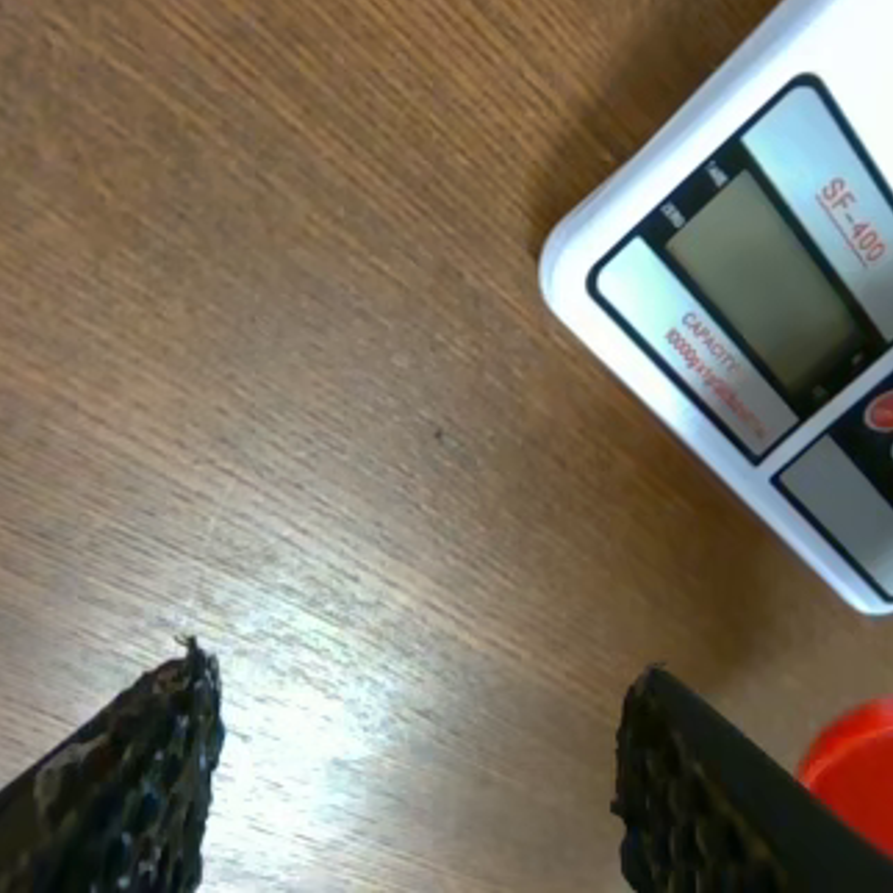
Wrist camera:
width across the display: 0.021 metres.
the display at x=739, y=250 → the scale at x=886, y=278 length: 0.036 metres.
